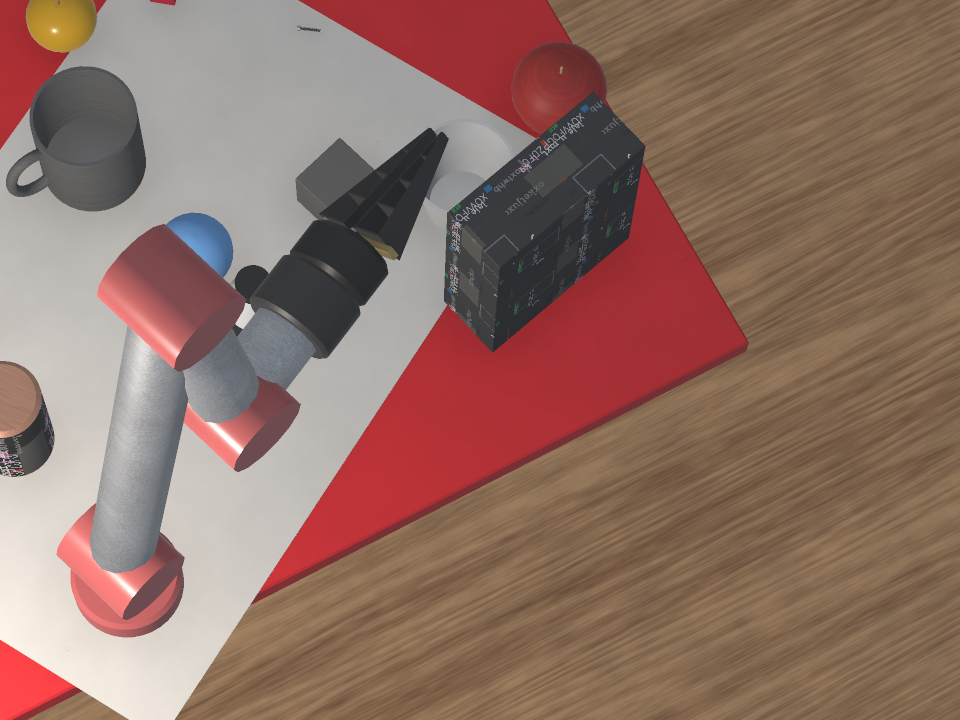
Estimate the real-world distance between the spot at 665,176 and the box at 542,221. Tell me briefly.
1.13 m

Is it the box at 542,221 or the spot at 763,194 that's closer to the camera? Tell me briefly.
The box at 542,221, it seems.

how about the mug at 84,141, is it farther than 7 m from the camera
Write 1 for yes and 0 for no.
0

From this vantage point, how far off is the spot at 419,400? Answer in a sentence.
It's roughly 3.00 m from the lens.

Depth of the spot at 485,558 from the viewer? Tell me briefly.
3.79 m or so.

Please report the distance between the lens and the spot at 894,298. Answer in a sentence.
The camera is 3.89 m from the spot at 894,298.

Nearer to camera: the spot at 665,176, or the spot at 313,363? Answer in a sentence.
The spot at 313,363 is closer.

